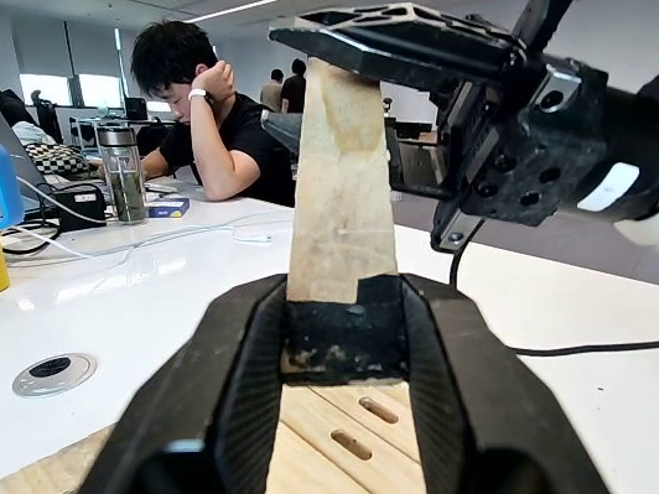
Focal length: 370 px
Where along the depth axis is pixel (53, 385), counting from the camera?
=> 30.5 centimeters.
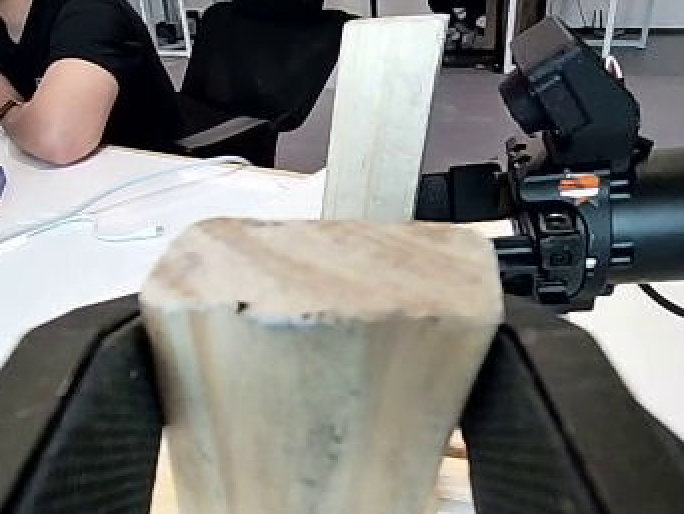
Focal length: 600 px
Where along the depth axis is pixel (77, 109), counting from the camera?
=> 82.1 centimeters.
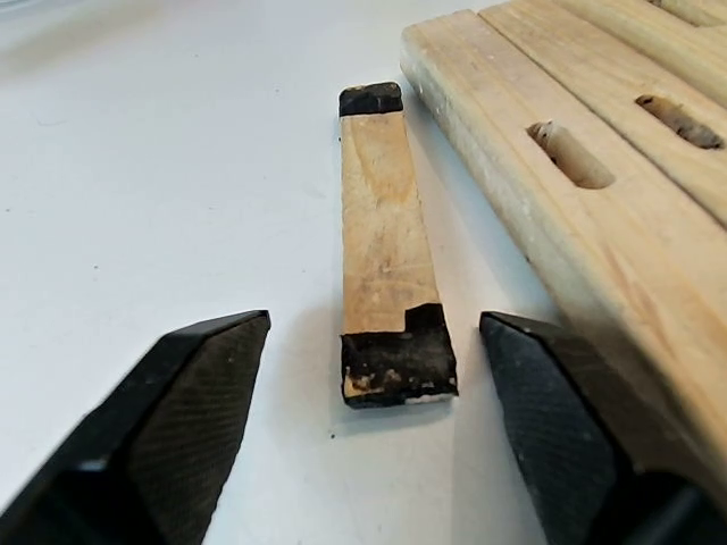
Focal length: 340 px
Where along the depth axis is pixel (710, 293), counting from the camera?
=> 6.9 centimeters.
